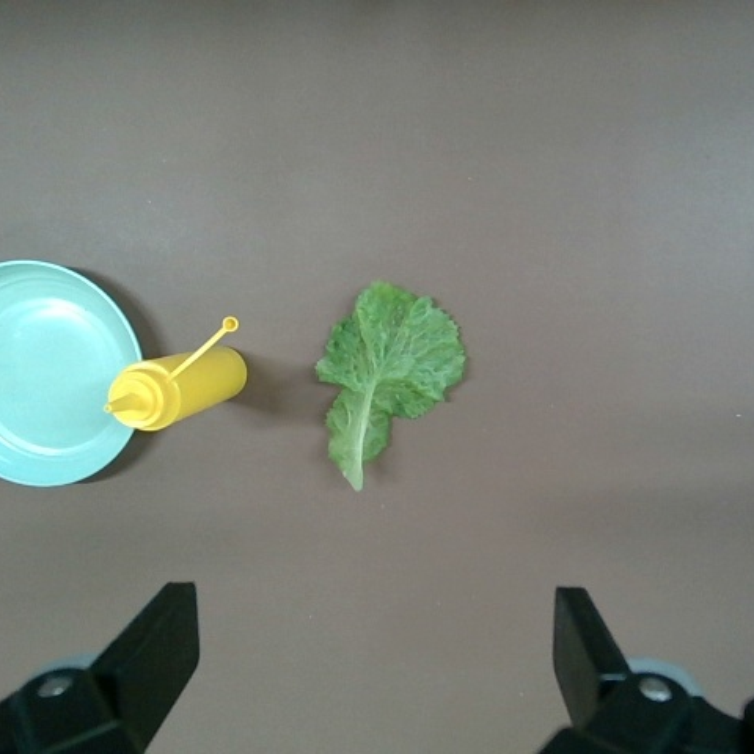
**Question:** If the end effector travels 600 millimetres straight along where it's pointed, does it stop short of the leaf seen at x=395, y=357? Reply YES or NO.
**Answer:** NO.

**Question:** pointing line of jaws within 24 millimetres of the leaf seen at x=395, y=357
Reply YES or NO.
**Answer:** NO.

